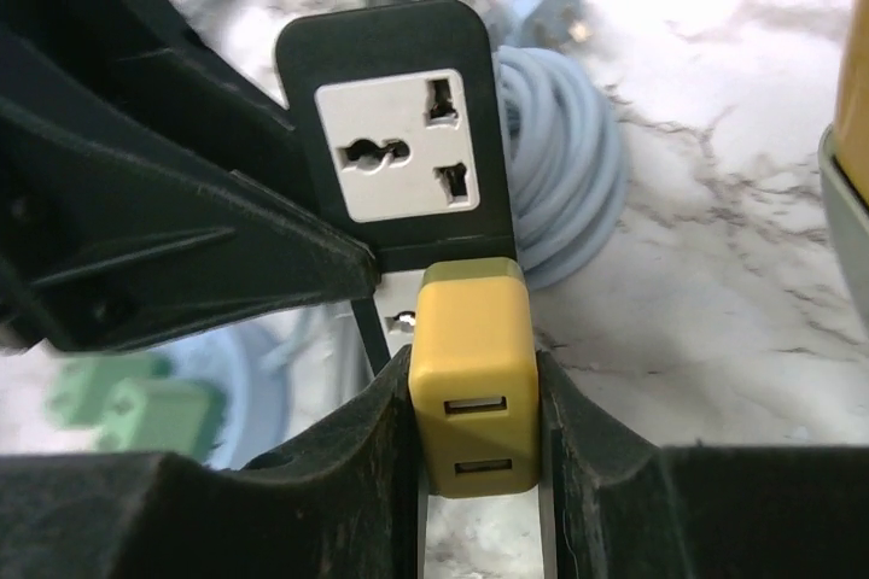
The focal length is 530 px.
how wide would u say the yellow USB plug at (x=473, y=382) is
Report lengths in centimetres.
2.7
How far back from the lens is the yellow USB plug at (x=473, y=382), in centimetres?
10.8
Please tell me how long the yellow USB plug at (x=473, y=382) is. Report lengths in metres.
0.057
